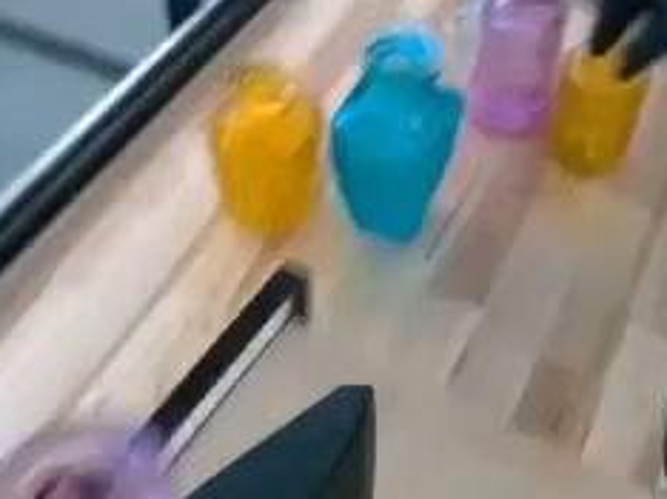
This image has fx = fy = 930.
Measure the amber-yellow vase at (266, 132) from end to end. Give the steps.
Physical size ≈ 11.0 cm
Edges: (266, 67), (266, 235)
Size in the image = 235 - 67 = 168 px
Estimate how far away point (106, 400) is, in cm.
51.4
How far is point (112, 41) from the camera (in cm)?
210.9
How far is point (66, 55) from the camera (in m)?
2.05
